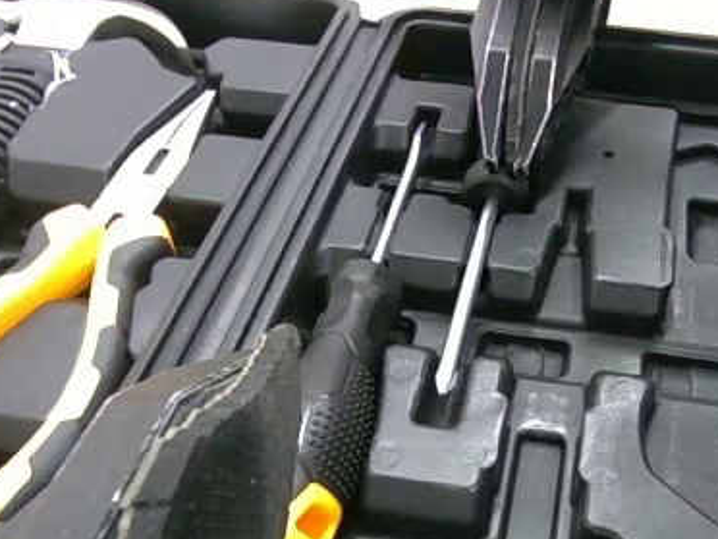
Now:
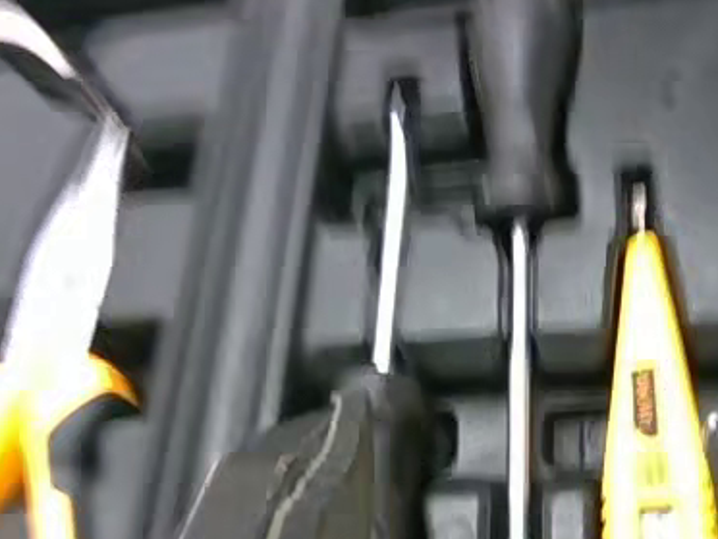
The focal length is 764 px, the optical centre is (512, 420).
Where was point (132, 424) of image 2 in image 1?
[174, 249]
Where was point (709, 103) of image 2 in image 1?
[634, 172]
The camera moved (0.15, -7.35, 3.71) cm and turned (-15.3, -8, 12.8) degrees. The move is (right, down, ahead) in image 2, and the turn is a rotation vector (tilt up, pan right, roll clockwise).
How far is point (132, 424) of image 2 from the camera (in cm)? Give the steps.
In image 1: (174, 249)
Lens distortion: small
With the camera's turn undone = (174, 249) rotated by (15.3, 8, -12.8) degrees = (219, 107)
Disparity in y = 107 − 424 = -317 px
Pixels from centre = 107 − 420 = -313 px
Depth = (focal length × move down − pixels from centre × move ahead) / disparity = (764 × (-7.35) − (-313) × 3.71) / (-317) = (-5615.4 − (-1161.23)) / (-317) = -4454.17 / (-317) = 14.1 cm
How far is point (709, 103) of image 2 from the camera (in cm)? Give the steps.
In image 1: (634, 172)
Lens distortion: small
With the camera's turn undone = (634, 172) rotated by (15.3, 8, -12.8) degrees = (678, -132)
Disparity in y = -132 − 103 = -235 px
Pixels from centre = -132 − 420 = -552 px
Depth = (focal length × move down − pixels from centre × move ahead) / disparity = (764 × (-7.35) − (-552) × 3.71) / (-235) = (-5615.4 − (-2047.92)) / (-235) = -3567.48 / (-235) = 15.2 cm
